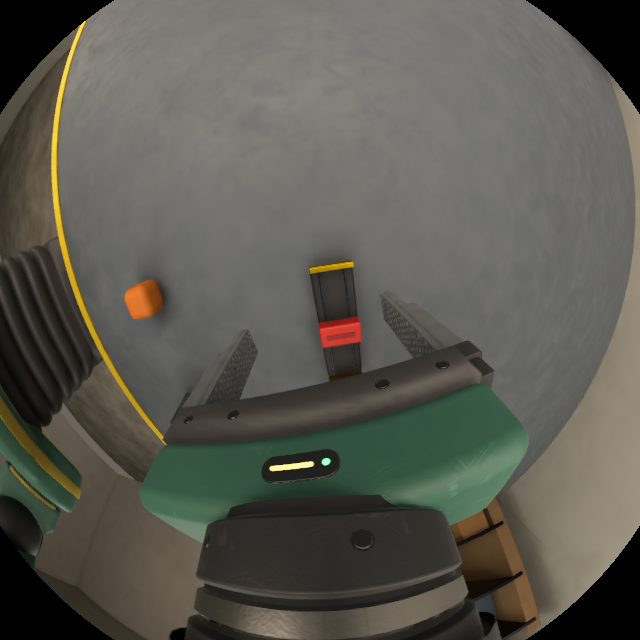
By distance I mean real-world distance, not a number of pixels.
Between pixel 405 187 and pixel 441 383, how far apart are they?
248 mm

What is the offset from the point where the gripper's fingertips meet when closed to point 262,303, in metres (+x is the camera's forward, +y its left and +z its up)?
(0.095, 0.069, 0.024)

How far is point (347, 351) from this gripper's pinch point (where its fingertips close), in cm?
13.0

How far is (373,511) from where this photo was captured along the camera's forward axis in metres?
0.029

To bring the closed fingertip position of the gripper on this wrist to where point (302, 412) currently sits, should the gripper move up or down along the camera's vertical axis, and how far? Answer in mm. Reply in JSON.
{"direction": "down", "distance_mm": 24}

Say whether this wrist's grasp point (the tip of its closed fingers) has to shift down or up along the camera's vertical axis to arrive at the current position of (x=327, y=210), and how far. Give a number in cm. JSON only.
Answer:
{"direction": "up", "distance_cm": 12.5}

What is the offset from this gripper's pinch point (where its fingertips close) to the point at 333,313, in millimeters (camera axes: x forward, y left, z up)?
(92, -19, 11)

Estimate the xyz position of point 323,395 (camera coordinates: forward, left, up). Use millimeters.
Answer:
(69, -1, -24)

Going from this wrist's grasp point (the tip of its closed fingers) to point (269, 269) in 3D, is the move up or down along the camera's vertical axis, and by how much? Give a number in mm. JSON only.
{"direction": "up", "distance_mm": 63}

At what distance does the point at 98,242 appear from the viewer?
22.0 cm

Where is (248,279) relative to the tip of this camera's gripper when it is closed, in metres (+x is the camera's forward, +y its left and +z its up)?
(0.080, 0.084, 0.053)

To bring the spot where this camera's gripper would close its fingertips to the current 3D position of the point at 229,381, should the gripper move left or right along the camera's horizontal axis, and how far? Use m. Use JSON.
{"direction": "left", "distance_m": 0.052}

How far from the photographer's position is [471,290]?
0.930 feet

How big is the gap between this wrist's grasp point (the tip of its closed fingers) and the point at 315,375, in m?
0.168

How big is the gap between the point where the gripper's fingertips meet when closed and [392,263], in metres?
0.141

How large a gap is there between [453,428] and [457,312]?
1.021 ft

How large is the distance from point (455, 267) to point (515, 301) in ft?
0.529

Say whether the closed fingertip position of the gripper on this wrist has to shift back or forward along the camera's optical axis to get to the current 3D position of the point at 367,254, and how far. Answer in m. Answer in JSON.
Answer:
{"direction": "forward", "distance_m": 0.073}

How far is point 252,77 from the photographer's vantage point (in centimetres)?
15.1

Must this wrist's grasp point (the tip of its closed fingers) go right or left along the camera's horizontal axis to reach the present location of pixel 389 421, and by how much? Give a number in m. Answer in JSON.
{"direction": "right", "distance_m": 0.020}
